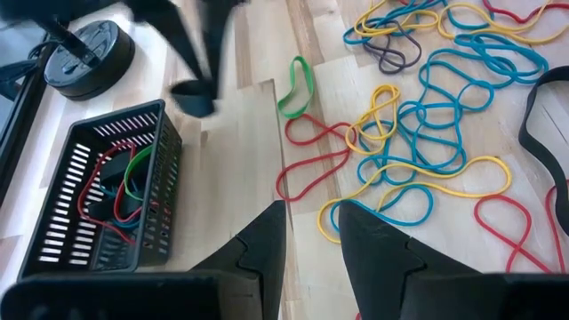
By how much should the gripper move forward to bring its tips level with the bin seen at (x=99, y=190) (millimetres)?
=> The approach-axis offset between the TCP and the bin seen at (x=99, y=190) is 170 mm.
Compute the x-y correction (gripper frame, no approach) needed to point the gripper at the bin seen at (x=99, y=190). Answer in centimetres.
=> To line the gripper up with the bin seen at (x=99, y=190) in its own frame, it should move 20.5 cm to the left and 7.2 cm down.
